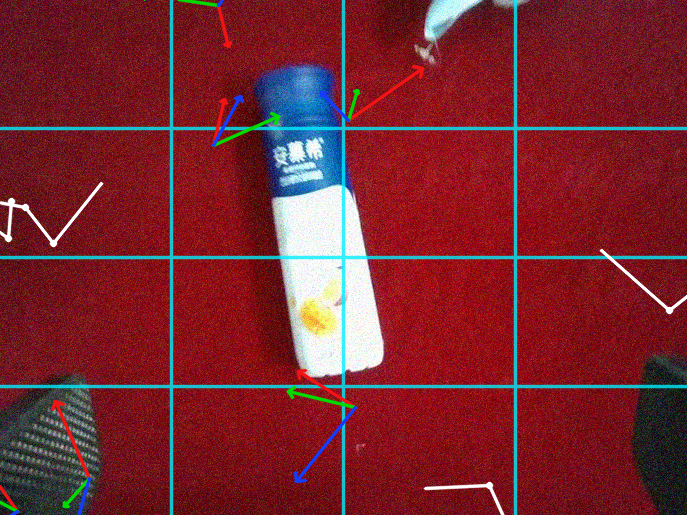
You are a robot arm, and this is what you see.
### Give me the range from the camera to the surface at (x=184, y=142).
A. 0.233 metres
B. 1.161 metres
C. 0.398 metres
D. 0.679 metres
C.

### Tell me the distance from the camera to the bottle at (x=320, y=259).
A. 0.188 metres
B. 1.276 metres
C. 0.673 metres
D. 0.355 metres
D.

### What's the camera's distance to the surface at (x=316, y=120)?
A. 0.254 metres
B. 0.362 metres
B.

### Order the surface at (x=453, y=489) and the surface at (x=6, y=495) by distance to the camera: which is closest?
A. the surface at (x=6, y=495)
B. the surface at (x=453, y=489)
A.

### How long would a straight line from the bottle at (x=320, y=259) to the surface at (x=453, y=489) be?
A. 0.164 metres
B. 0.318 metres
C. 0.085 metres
A.

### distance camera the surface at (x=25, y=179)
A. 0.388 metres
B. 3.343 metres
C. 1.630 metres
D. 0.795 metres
A.

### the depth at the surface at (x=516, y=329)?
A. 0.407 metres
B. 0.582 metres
A.

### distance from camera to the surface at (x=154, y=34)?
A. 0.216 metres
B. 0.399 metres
B.

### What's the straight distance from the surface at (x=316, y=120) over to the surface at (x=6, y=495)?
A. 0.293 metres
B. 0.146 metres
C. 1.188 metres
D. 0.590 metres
A.

